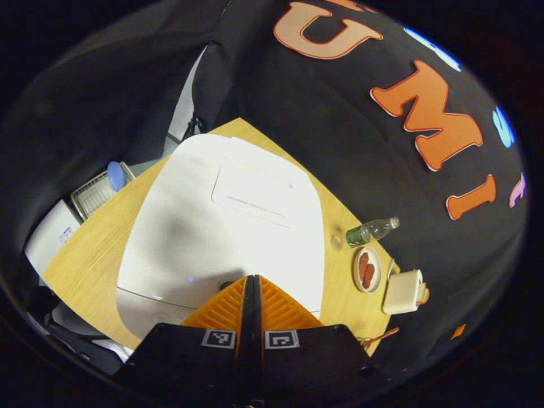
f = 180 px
I want to know how far the surface at (x=380, y=119) is from the camera. (in inches)
Approx. 16.4in

Need depth of the surface at (x=166, y=219) from the camera. (in inches)
Approx. 5.8in

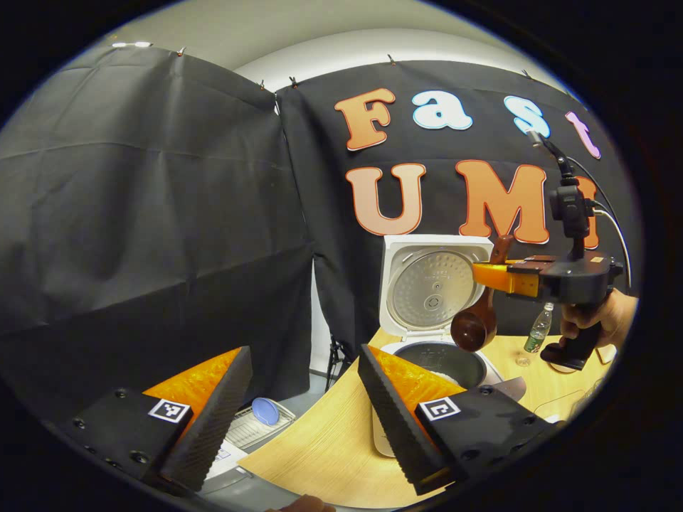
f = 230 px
I want to know how far the surface at (x=321, y=400) is from the camera. (in inches)
Approx. 16.6in

Need depth of the surface at (x=274, y=247) from the camera. (in inches)
Approx. 30.9in

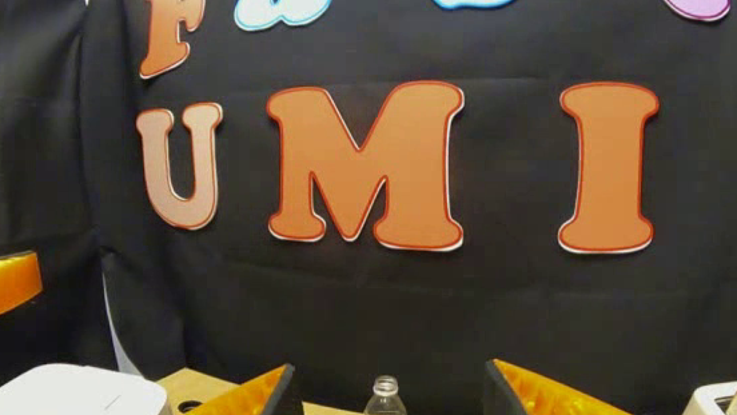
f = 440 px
I want to know how far the surface at (x=120, y=379) is from the camera. (in inches)
Approx. 19.1in

Need depth of the surface at (x=345, y=11) from the camera. (in inches)
Approx. 27.8in

